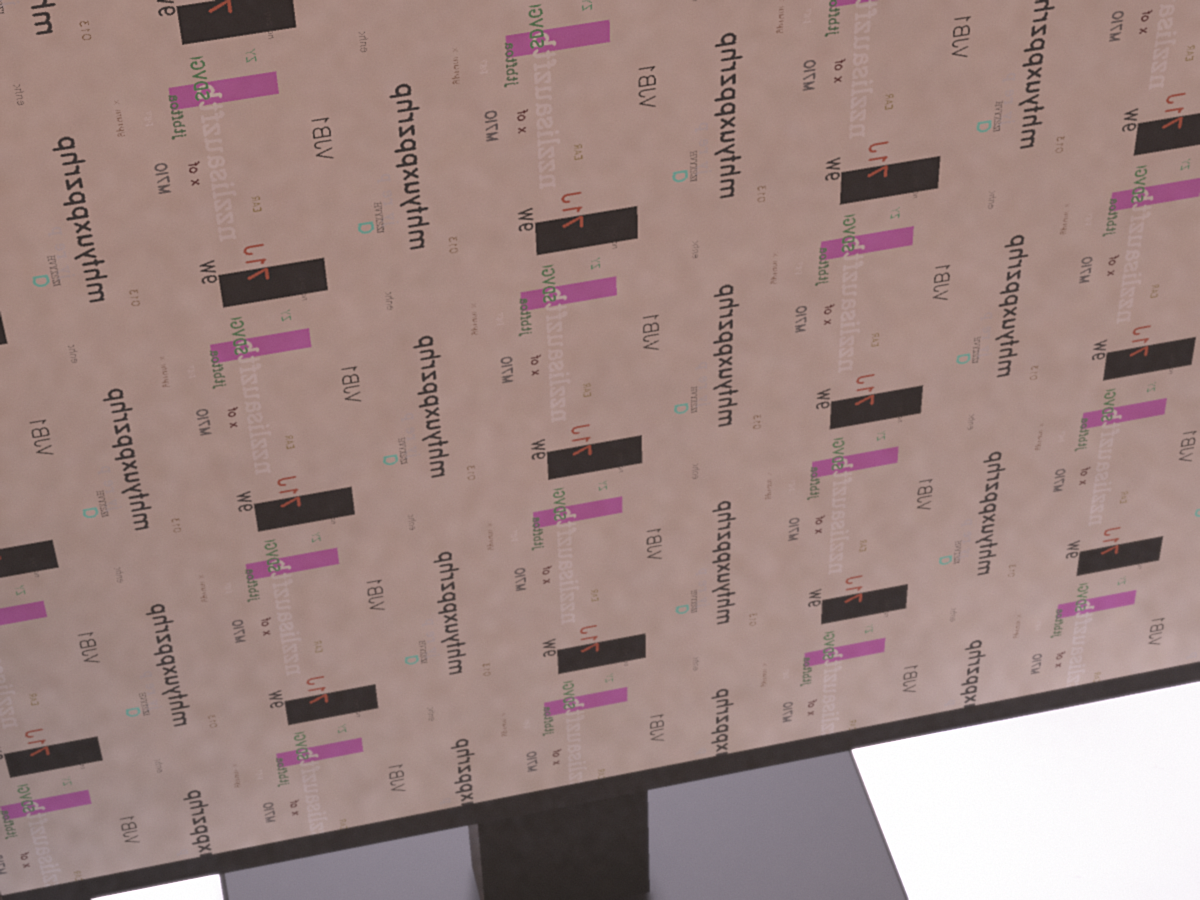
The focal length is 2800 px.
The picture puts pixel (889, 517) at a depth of 811 mm.
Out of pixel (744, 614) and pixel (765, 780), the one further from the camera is pixel (765, 780).
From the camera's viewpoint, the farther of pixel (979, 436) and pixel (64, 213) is pixel (979, 436).
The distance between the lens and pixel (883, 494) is 804 mm.
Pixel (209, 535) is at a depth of 754 mm.
